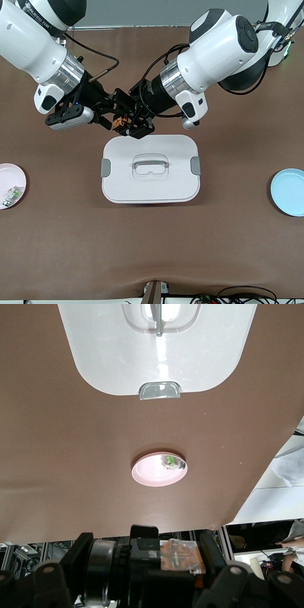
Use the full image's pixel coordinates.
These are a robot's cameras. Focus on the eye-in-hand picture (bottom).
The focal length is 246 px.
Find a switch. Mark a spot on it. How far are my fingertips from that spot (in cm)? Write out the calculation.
Where the fingertips would meet: at (146, 551), depth ≈ 16.4 cm
Switch: at (178, 556), depth ≈ 13.6 cm
Forward = object depth - fingertip depth = 13.6 - 16.4 = -2.8 cm
Right of the fingertips ≈ 2.0 cm
Down from the fingertips ≈ -0.8 cm
Distance = √(forward² + right² + down²) = √((-2.8)² + 2.0² + (-0.8)²) = 3.5 cm
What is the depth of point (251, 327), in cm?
46.9
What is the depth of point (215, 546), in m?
0.14
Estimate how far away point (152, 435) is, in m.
0.69
